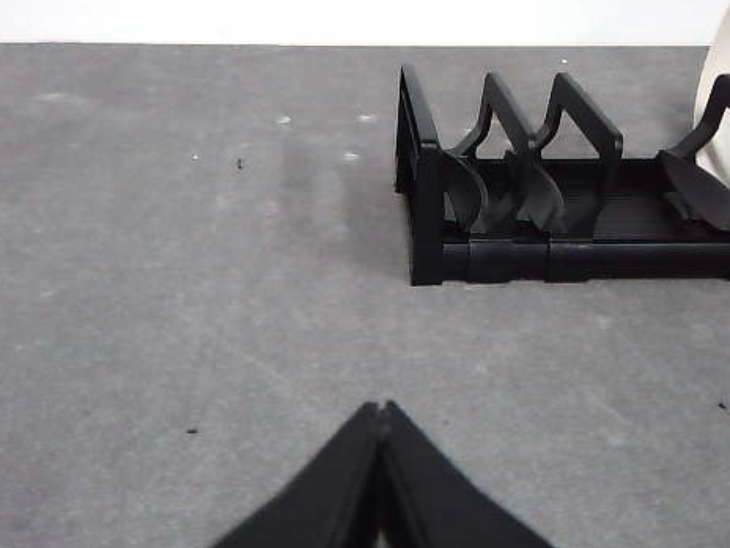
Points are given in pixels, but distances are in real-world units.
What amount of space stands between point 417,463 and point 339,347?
224mm

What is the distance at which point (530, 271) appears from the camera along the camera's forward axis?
37.2cm

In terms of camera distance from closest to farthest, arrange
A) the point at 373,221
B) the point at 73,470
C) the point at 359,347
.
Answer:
1. the point at 73,470
2. the point at 359,347
3. the point at 373,221

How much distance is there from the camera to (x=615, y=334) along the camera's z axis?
33.9 cm

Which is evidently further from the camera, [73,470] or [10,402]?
[10,402]

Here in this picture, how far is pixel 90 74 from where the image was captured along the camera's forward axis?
2.014ft

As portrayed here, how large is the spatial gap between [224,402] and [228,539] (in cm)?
21.5

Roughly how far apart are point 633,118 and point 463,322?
318 millimetres

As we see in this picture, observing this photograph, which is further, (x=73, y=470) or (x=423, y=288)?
(x=423, y=288)

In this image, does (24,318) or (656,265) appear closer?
(24,318)

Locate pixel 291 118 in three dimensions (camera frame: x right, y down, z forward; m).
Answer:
(-0.056, -0.118, 0.547)

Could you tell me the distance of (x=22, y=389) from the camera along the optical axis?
0.297 metres

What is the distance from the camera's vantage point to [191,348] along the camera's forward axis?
321mm

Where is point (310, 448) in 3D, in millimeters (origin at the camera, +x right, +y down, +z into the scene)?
(-21, 67, 275)

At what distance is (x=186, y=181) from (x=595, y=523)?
1.045 ft

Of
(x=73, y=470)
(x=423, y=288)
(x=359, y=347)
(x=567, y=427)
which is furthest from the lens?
(x=423, y=288)

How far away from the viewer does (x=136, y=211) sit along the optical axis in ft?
1.382

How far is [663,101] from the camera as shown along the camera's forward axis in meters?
0.601

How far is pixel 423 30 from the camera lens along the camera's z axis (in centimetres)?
71.7

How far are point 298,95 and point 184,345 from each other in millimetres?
322

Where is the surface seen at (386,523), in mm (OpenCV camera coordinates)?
(3, 39, 111)

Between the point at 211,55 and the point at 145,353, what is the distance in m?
0.423

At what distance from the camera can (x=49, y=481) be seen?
0.850 ft
